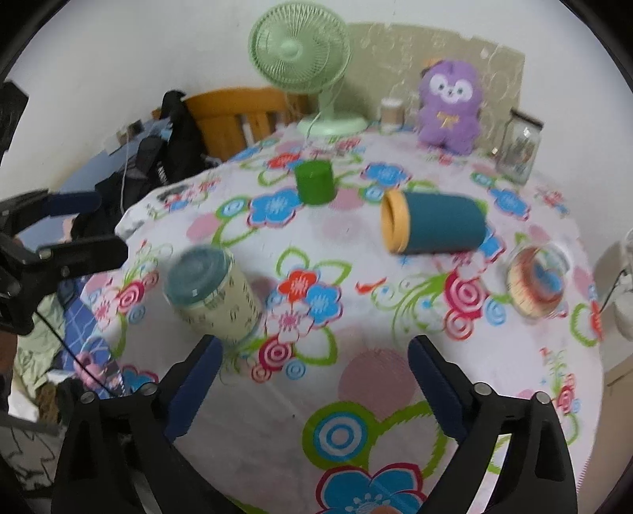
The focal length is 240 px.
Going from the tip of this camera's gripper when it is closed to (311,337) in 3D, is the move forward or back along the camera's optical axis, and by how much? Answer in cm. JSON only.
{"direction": "forward", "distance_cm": 7.1}

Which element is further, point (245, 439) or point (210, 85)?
point (210, 85)

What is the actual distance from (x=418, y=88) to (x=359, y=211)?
0.38 m

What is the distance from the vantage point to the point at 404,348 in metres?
0.18

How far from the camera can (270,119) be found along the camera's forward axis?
68.6 cm

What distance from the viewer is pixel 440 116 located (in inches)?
14.60

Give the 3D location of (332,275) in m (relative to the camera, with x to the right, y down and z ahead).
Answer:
(0.018, 0.004, 0.239)

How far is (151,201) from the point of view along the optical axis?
20.90 inches

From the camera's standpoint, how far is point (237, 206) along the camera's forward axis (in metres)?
0.34

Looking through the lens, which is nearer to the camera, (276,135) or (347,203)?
(347,203)

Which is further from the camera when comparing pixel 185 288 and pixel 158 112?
pixel 158 112

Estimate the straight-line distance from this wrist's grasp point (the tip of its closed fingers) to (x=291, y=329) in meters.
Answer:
0.08

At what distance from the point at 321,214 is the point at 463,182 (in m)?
0.25

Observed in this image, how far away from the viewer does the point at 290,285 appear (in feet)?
0.78

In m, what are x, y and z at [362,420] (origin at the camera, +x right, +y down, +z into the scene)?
(0.035, 0.109, 0.151)

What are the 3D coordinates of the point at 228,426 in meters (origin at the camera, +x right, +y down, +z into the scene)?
(-0.068, 0.122, 0.154)

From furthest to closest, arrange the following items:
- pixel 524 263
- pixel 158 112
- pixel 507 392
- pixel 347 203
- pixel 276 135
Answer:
pixel 158 112 > pixel 276 135 > pixel 347 203 > pixel 524 263 > pixel 507 392

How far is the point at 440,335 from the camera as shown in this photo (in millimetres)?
184

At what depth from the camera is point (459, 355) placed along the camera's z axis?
6.71 inches

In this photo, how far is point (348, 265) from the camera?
24.4 centimetres

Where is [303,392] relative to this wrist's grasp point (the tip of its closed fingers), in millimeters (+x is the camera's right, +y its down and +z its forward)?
(-10, 57, 41)

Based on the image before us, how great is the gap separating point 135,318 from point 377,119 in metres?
0.67

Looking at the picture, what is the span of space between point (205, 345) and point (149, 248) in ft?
0.97

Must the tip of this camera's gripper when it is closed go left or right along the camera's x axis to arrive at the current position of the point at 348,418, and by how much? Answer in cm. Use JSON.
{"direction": "right", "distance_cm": 2.3}

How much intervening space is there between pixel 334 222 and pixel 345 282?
91 millimetres

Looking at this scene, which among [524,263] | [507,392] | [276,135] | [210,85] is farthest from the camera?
[210,85]

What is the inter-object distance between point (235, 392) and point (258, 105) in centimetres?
80.4
